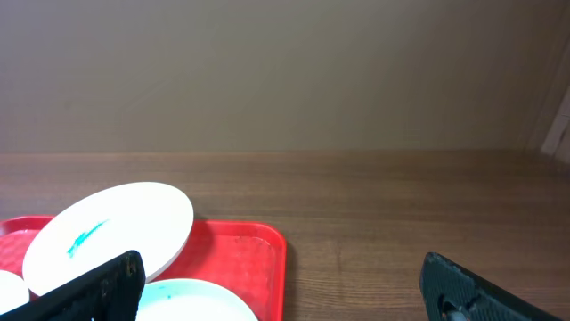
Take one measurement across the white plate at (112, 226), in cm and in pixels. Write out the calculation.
Actual span ~ 18.0 cm
Edges: (30, 247), (191, 225)
Span in pixels = sqrt((191 - 30)**2 + (247 - 225)**2) = 162 px
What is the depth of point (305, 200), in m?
0.462
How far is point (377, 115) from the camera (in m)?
0.592
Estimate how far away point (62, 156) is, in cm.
62.2
